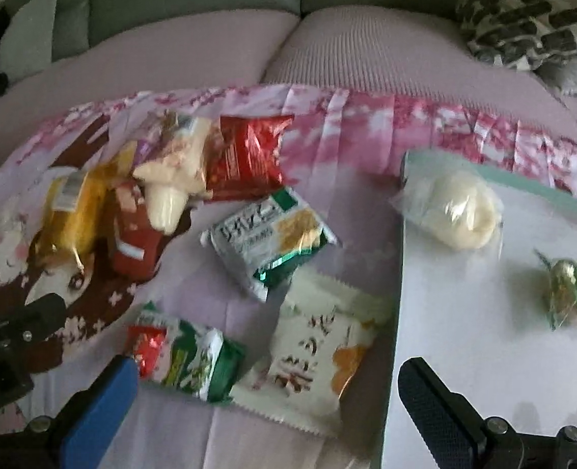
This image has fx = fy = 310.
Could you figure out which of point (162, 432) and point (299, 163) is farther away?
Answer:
Point (299, 163)
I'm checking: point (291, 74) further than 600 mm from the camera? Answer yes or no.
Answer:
No
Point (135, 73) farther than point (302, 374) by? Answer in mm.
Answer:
343 mm
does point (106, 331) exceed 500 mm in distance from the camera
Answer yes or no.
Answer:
No
